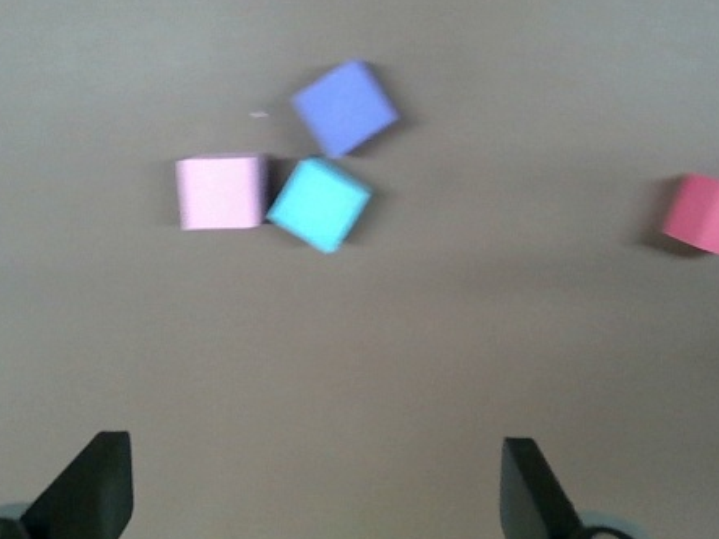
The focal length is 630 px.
[INFO] the purple block at (343, 109) from gripper fingertips: 0.384 metres.
[INFO] tool tip to the light pink block at (219, 187) along axis: 0.379 metres.
[INFO] fingertip distance (the light blue cube at (322, 200)): 0.378 metres.
[INFO] fingers-to-light pink block at (219, 187) vertical offset, gripper frame: Up: 0.066 metres.
[INFO] the light pink block at (219, 187) L/R of the jaws: Left.
